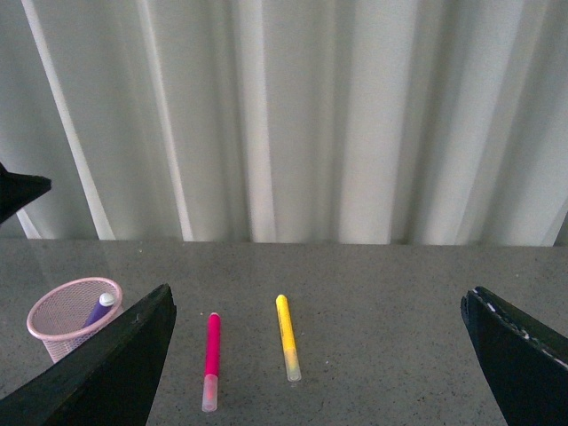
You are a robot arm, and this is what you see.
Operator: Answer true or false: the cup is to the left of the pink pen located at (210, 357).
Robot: true
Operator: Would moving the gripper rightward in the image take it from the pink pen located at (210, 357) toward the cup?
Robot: no
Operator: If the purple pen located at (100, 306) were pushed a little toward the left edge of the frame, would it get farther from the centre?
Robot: yes
